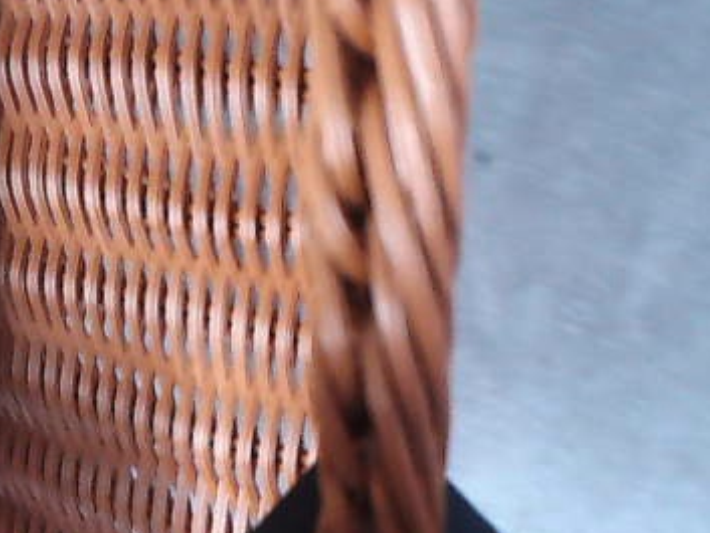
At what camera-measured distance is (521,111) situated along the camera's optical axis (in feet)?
1.01

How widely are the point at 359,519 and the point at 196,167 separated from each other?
9.7 cm

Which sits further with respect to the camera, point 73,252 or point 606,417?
point 606,417

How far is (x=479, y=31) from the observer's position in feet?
1.01

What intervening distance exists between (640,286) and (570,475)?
0.07 meters

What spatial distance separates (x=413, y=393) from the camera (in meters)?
0.09

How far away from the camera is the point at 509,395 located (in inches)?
12.41

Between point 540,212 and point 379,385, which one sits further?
point 540,212

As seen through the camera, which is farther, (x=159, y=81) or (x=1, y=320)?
(x=1, y=320)

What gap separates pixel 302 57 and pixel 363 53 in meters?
0.07

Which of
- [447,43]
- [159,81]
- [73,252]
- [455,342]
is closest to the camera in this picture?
[447,43]

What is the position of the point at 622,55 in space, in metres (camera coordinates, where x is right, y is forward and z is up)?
(0.087, 0.296, 0.069)

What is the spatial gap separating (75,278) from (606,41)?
0.19 meters

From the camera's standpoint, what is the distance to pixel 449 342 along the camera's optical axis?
0.291ft

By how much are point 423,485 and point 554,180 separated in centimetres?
22.9

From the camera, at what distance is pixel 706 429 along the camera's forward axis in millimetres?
297

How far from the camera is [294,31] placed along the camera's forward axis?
0.16m

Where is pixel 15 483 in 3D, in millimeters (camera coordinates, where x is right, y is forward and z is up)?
(-80, 216, -51)

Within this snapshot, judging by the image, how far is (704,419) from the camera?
0.30 m

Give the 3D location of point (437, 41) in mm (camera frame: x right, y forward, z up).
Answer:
(7, 82, 20)

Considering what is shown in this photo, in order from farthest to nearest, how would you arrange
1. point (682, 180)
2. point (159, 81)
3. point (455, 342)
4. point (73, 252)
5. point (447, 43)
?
point (455, 342)
point (682, 180)
point (73, 252)
point (159, 81)
point (447, 43)

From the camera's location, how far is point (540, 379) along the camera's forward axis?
31.2 cm
